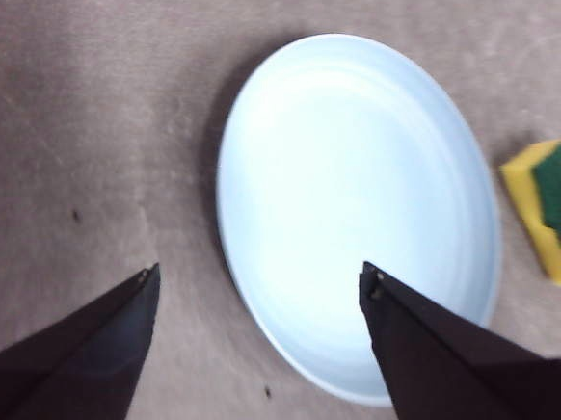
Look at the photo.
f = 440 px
In this image, is the plate at (352,164) less than 0.4 meters from the tips of the fingers?
yes
What's the remaining forward stroke to the sponge at (517,171)?
0.211 meters
Does reaching the sponge at (517,171) mean moving the hand left or right?
right
